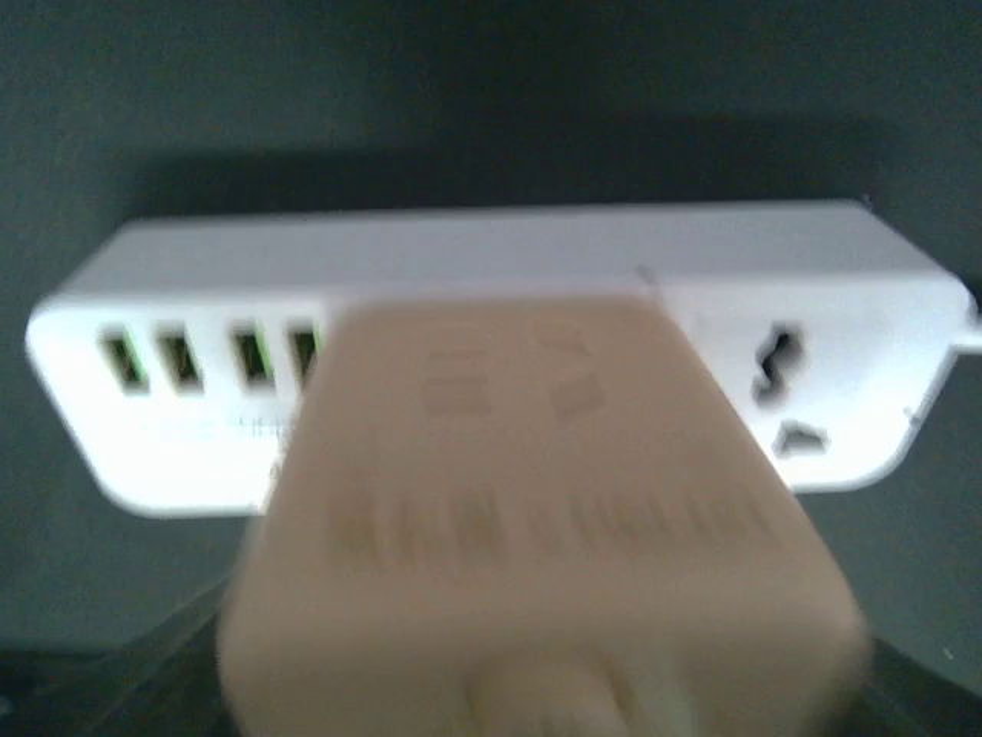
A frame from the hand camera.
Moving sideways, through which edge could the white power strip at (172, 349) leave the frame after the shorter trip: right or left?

Left.

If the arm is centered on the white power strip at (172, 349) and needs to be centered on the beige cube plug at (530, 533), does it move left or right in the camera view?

Right.

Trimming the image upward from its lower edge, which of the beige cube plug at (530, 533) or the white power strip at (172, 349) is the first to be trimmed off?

The beige cube plug.

